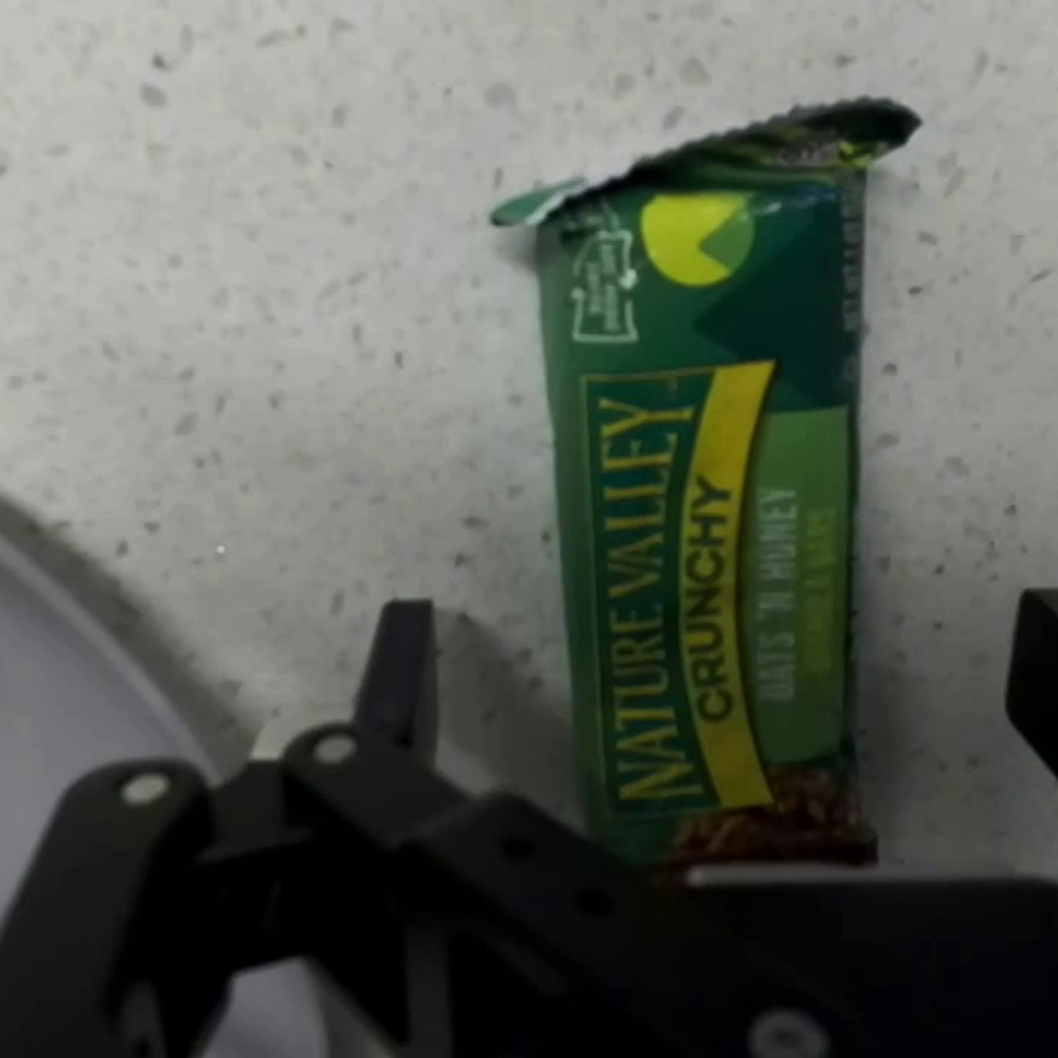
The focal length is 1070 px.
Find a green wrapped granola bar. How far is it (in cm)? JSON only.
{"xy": [703, 484], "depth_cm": 14.4}
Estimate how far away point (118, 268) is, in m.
0.149
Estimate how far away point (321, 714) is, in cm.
17.3
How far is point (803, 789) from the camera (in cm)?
16.0
